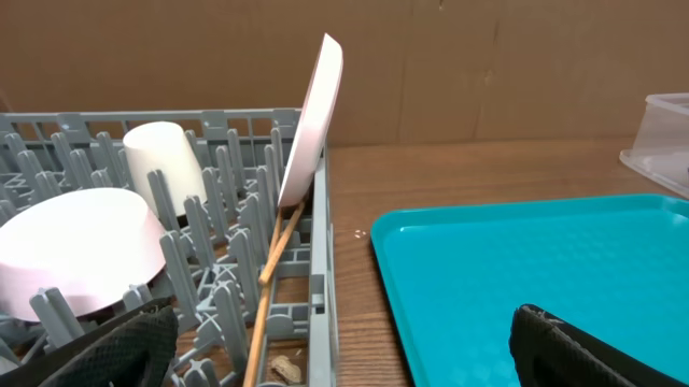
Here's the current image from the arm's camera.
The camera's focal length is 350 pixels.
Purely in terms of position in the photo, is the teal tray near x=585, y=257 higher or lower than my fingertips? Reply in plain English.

In the photo, the teal tray near x=585, y=257 appears higher than the fingertips.

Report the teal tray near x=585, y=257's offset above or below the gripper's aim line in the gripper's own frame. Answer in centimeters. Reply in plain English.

The gripper should go 14.6 centimeters down.

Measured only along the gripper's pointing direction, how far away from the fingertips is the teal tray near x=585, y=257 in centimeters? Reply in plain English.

Something like 22.7 centimeters.

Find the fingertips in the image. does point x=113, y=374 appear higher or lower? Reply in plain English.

In the image, point x=113, y=374 appears lower than the fingertips.

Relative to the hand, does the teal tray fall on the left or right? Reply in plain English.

Going by the photo, right.

